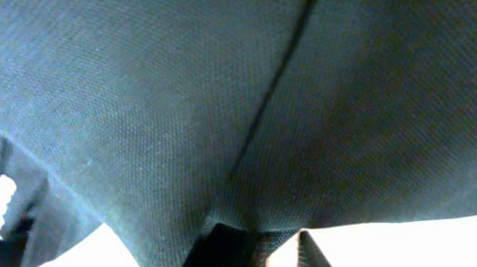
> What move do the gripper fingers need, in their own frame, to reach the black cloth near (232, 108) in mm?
12 left, 46 up, 0 back
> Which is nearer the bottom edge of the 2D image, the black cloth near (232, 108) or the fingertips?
the fingertips
